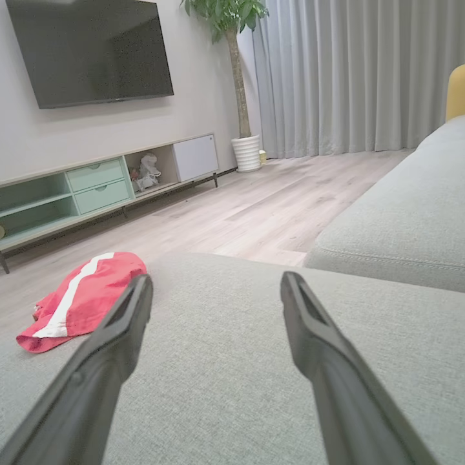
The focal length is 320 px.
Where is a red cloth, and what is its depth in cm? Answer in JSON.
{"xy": [70, 312], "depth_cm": 40.0}
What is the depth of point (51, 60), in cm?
204.9
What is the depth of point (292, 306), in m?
0.093
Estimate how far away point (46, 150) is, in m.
2.201
